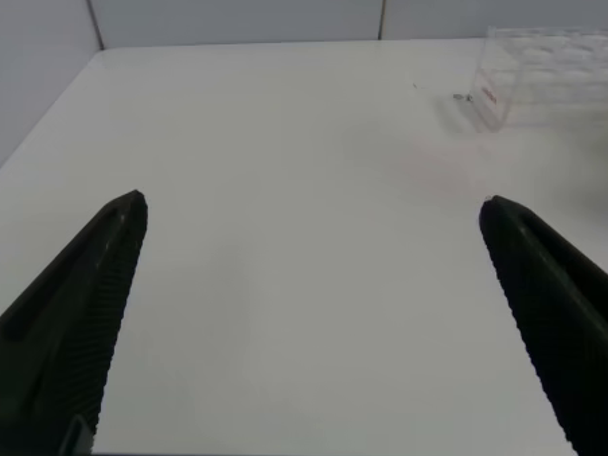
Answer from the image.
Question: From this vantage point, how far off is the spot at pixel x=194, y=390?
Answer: 23.2 centimetres

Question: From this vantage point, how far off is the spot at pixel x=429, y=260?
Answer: 30.7 centimetres

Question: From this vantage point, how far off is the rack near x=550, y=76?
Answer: 44.4 centimetres

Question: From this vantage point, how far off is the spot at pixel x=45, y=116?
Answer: 44.3 centimetres

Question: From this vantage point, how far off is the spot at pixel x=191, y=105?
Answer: 46.6 centimetres

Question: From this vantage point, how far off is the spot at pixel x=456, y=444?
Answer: 21.7 centimetres

